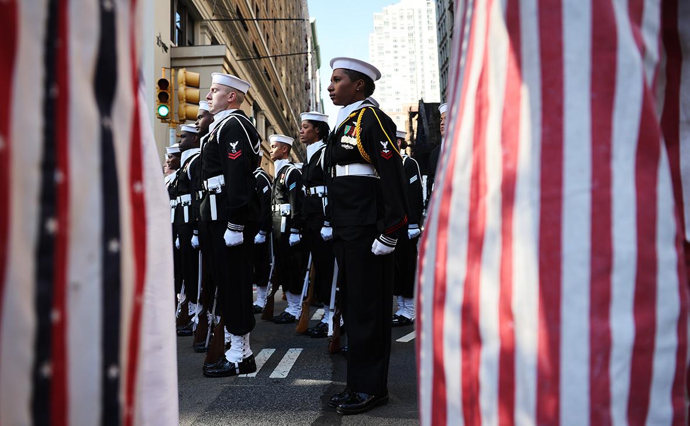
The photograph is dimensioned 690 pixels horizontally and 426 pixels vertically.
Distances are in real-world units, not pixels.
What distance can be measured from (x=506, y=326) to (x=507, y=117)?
0.96ft

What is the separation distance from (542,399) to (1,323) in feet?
2.05

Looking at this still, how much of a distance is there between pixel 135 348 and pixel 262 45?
2692cm

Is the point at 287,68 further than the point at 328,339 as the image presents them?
Yes

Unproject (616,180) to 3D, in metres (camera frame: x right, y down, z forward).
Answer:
(0.35, -0.04, 0.77)

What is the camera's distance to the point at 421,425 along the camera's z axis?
37.1 inches

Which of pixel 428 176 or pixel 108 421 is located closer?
pixel 108 421

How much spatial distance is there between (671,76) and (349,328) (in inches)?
91.1

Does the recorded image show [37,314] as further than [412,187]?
No

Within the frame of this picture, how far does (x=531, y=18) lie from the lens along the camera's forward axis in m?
0.83

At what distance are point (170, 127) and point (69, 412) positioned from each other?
32.4 feet

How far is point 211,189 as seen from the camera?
4031mm

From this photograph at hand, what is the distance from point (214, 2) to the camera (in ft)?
56.7

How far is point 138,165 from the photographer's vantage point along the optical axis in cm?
69

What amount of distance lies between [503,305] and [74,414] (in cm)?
54

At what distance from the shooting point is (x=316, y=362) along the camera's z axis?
426 cm

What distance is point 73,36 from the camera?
0.59 m

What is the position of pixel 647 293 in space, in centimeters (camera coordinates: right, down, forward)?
(38, 10, 76)

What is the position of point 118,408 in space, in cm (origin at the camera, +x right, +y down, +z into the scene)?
(-23, 20, 60)

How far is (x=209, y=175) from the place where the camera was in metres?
4.07

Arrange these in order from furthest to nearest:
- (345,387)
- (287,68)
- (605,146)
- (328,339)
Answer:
(287,68), (328,339), (345,387), (605,146)

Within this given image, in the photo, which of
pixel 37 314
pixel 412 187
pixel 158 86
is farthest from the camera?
pixel 158 86

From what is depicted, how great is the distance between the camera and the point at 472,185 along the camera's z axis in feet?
2.85
